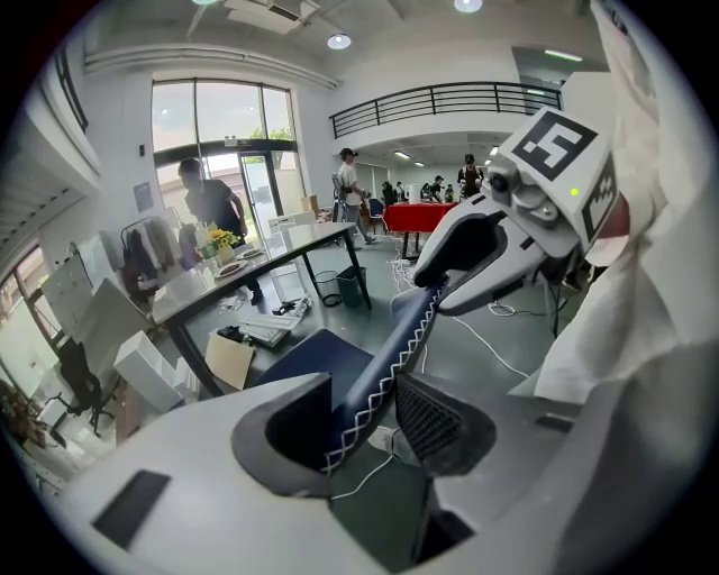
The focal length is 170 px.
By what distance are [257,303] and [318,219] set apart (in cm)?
302.1

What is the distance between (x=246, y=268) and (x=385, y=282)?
147.9 cm

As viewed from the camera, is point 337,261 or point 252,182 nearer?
point 337,261

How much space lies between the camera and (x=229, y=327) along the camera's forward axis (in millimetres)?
1224

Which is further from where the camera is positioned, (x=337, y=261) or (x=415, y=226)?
(x=337, y=261)

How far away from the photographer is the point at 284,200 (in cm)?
398.6

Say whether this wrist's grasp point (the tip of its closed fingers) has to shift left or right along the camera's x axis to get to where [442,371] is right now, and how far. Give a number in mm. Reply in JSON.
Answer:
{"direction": "right", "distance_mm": 463}

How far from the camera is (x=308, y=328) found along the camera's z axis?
4.487 ft

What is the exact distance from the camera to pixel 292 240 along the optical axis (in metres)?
0.850

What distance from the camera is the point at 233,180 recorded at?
283.6 cm

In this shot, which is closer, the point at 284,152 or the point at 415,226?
the point at 415,226

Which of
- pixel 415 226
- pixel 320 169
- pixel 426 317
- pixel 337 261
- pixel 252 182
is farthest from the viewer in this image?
pixel 320 169

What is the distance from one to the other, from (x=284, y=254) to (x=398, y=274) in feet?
5.027

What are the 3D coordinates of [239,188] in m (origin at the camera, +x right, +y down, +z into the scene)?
(-2.788, -2.279, 3.019)

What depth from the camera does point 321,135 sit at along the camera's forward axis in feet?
12.954

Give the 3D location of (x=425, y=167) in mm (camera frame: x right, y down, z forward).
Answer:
(2645, -5097, 6040)

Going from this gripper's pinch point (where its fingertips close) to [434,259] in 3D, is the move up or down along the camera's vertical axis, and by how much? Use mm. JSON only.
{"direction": "up", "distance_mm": 82}

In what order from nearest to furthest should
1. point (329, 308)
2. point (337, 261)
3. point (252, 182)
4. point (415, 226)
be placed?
point (329, 308) → point (415, 226) → point (337, 261) → point (252, 182)

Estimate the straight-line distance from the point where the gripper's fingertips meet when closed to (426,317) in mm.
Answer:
61

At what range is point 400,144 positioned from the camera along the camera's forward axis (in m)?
4.090

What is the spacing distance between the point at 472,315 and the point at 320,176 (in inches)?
203.03

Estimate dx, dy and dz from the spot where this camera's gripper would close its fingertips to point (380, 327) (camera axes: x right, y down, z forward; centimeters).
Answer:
(12.9, 25.1, 117.6)

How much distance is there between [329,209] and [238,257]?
14.340 feet

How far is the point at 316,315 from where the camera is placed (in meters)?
1.513

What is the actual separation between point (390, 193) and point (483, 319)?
3.581 m

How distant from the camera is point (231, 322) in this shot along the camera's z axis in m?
1.564

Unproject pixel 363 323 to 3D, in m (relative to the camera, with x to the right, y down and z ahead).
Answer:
(0.007, 0.290, 1.344)
